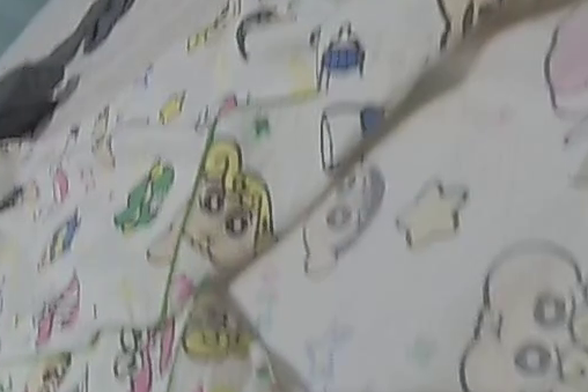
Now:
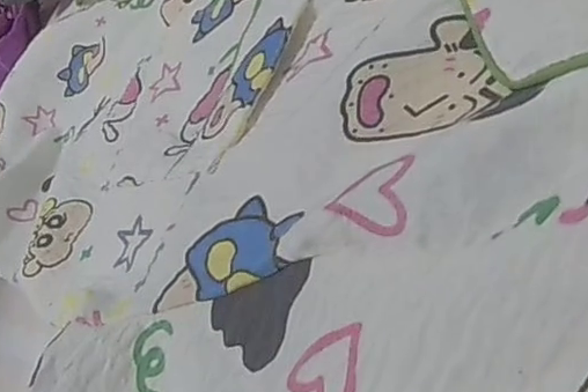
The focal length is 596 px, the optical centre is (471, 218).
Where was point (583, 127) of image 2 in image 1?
out of view
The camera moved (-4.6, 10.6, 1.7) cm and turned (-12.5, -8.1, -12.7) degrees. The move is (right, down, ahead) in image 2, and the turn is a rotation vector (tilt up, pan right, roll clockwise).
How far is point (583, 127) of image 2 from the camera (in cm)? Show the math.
In image 1: out of view, so can't triangulate
Depth ~ 11.3 cm
